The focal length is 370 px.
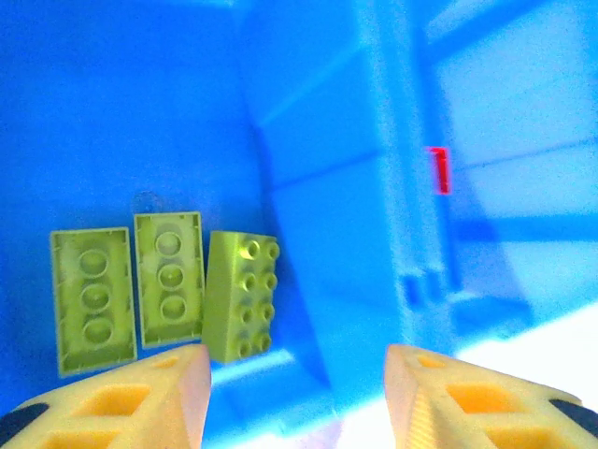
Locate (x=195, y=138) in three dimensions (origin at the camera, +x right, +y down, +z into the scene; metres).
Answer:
(-0.054, -0.047, 0.200)

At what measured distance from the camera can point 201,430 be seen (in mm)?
86

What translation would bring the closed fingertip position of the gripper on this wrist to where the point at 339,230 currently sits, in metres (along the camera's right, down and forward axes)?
(0.018, -0.033, 0.056)

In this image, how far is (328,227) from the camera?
15.6 cm

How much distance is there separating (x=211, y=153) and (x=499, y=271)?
20.5cm

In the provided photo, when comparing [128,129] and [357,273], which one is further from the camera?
[128,129]

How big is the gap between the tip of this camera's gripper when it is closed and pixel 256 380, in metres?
0.112

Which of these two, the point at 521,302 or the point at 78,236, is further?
the point at 521,302

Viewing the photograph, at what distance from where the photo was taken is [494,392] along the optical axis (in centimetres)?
6.9

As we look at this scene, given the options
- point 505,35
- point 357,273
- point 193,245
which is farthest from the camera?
point 505,35

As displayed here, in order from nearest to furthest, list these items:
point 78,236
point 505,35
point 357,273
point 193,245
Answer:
point 357,273
point 78,236
point 193,245
point 505,35

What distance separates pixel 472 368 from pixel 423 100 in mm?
244

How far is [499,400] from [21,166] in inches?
7.88

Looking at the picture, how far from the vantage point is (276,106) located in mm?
183

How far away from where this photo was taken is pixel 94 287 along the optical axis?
168 mm

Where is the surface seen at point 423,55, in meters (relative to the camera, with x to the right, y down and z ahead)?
(0.098, -0.128, 0.274)

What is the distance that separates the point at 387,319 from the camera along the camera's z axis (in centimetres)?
13.1

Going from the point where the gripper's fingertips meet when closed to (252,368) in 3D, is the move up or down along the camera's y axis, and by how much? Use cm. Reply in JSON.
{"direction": "down", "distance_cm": 4.4}

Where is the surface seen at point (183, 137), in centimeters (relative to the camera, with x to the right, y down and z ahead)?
(-5.9, -4.8, 19.8)

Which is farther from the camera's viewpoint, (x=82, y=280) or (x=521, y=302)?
(x=521, y=302)

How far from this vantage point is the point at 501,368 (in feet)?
0.992

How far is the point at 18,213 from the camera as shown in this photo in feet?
0.541

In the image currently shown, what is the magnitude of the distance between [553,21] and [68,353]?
0.998 ft

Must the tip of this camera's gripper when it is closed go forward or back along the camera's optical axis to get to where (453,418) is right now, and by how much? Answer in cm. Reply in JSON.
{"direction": "back", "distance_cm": 3.5}

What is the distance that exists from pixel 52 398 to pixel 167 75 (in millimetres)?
174

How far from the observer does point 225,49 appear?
20.9 centimetres

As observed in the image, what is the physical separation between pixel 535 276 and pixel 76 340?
260mm
